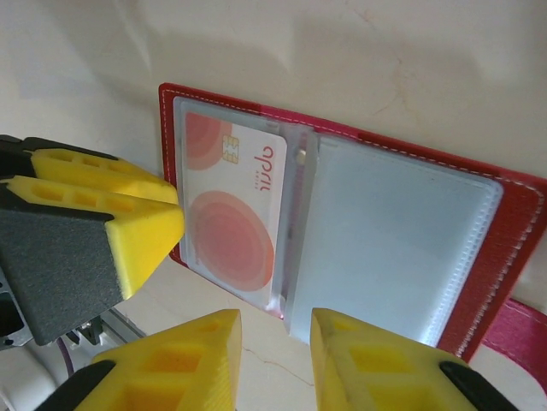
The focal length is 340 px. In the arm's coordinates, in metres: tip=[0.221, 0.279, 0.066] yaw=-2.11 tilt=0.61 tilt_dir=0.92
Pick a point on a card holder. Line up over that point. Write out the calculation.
Card holder: at (407, 237)
Going straight down, the gripper lands at: (339, 260)
Offset right in the image ≈ 0.022 m
Offset up in the image ≈ 0.016 m
Image right, in the arm's axes = (cos(yaw), sin(yaw)) = (cos(-2.11), sin(-2.11)) = (-0.513, -0.858)
Image up, in the arm's axes = (-sin(yaw), cos(yaw)) = (0.858, -0.513)
Move = offset right * image right + offset up * image up = 0.022 * (-0.513, -0.858) + 0.016 * (0.858, -0.513) = (0.002, -0.027) m
Goal = tip + move = (0.221, 0.279) + (0.002, -0.027) = (0.223, 0.252) m
Distance to move = sqrt(0.002^2 + (-0.027)^2) = 0.027 m
Lined up to begin with (within 0.02 m)? 0.027 >= 0.02, so no
